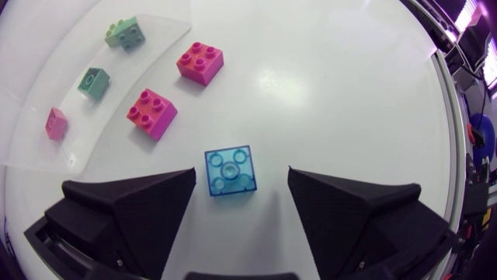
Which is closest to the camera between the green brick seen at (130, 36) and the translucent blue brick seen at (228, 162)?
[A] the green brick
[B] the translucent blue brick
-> B
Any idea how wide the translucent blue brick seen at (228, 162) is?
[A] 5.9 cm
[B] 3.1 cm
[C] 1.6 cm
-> B
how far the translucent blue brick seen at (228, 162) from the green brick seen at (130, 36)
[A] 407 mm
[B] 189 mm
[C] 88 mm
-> B
